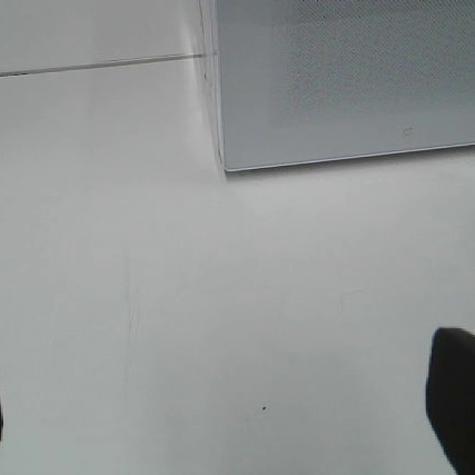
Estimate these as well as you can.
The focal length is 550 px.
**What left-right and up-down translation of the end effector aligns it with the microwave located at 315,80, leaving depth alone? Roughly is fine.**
88 millimetres to the right, 36 millimetres up

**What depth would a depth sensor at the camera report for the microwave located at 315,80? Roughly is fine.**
about 459 millimetres

